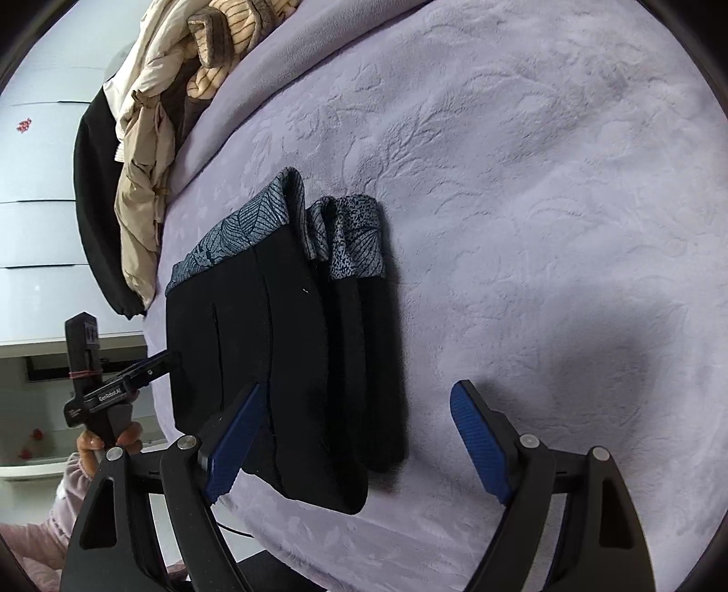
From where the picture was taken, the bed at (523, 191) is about 0.123 m away.
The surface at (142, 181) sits 0.372 m from the camera.
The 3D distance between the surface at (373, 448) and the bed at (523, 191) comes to 0.172 m.
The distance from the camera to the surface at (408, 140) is 0.158 m.
